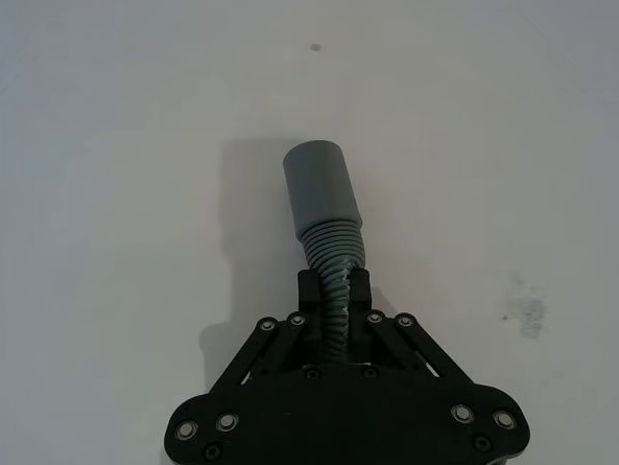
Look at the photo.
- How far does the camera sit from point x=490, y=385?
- 6.9 inches
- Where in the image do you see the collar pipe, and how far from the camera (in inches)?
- x=319, y=192, 7.2 inches
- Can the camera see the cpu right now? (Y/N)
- N
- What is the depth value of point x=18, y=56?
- 9.8 inches
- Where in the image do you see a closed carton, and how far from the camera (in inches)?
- I don't see the closed carton anywhere in the frame.
